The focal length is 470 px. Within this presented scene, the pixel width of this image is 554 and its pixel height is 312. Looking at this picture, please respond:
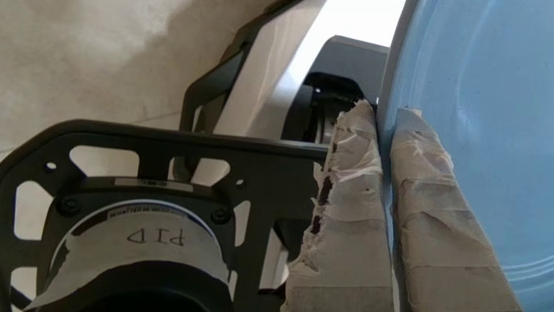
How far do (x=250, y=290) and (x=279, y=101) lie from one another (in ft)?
1.277

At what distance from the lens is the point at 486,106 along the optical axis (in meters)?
0.170

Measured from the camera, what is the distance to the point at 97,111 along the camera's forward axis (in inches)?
34.35

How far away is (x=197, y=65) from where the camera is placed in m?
0.863

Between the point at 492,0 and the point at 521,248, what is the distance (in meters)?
0.114

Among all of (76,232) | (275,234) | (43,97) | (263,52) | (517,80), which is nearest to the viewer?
(517,80)

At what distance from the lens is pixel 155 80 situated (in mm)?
861

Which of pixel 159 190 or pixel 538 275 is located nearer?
pixel 538 275

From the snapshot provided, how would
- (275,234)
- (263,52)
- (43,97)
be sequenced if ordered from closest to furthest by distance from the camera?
(275,234)
(263,52)
(43,97)

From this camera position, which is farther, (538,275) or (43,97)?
(43,97)

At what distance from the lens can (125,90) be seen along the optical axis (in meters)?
0.861

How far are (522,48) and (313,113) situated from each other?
1.898ft

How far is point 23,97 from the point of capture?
838mm

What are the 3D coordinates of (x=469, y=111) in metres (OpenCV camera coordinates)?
(0.073, -0.017, 0.169)

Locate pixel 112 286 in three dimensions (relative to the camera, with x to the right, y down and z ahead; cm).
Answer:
(-6.9, 5.5, 21.1)

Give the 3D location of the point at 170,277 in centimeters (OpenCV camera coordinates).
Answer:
(-4.6, 5.3, 21.6)

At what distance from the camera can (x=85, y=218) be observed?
0.261 m

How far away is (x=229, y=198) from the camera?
293 mm

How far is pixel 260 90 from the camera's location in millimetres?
662

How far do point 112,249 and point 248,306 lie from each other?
127 millimetres

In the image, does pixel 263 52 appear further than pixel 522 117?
Yes

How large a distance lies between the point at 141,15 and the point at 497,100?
0.746m

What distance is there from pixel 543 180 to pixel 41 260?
25.6cm
